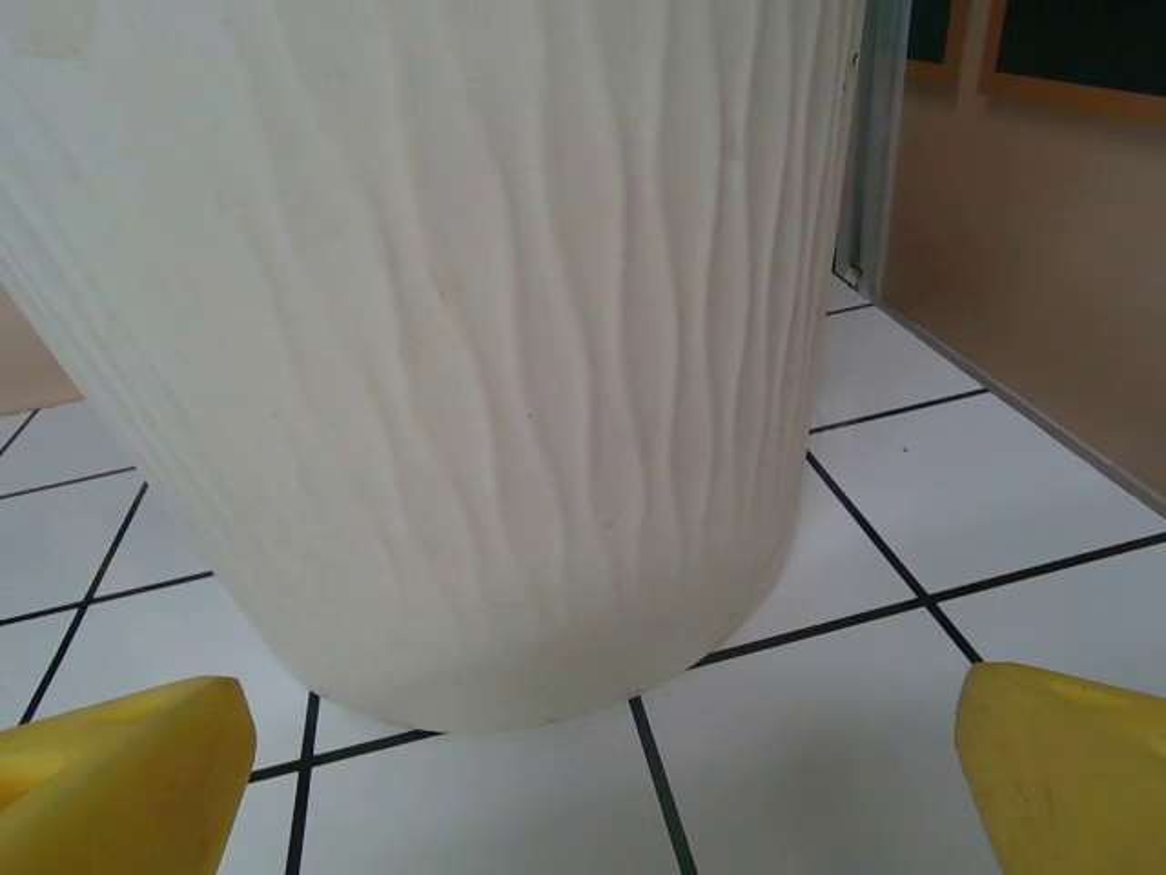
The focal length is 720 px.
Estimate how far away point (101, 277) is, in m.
0.123
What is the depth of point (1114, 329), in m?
0.315
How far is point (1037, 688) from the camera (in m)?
0.080
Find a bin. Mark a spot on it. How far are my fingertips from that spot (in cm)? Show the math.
Where the fingertips would meet: pixel (598, 710), depth ≈ 9.3 cm
Bin: pixel (458, 329), depth ≈ 13.2 cm
Forward = object depth - fingertip depth = 13.2 - 9.3 = 3.9 cm
Right of the fingertips ≈ -2.5 cm
Down from the fingertips ≈ -5.6 cm
Straight-line distance = √(forward² + right² + down²) = √(3.9² + (-2.5)² + (-5.6)²) = 7.3 cm
